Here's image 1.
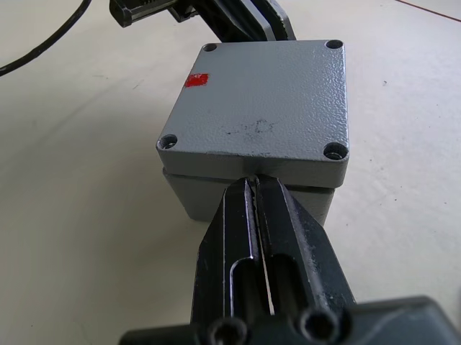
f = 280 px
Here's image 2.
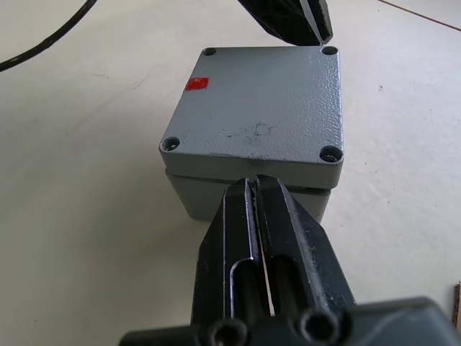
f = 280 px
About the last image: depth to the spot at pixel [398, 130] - 192 millimetres.
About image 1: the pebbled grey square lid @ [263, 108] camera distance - 110 millimetres.
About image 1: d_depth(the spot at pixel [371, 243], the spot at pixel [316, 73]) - 28 millimetres.
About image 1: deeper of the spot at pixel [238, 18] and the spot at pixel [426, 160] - The spot at pixel [426, 160].
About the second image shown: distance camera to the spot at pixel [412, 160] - 178 millimetres.
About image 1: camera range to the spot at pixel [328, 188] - 107 millimetres.
